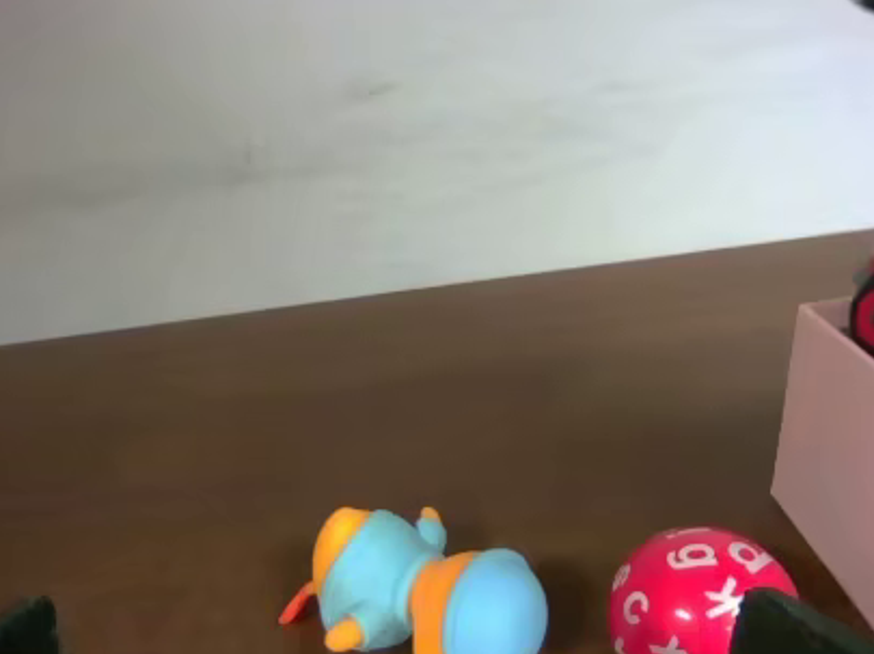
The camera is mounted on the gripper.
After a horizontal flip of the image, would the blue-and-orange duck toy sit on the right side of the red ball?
yes

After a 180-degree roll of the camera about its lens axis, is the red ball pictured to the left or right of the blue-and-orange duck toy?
left

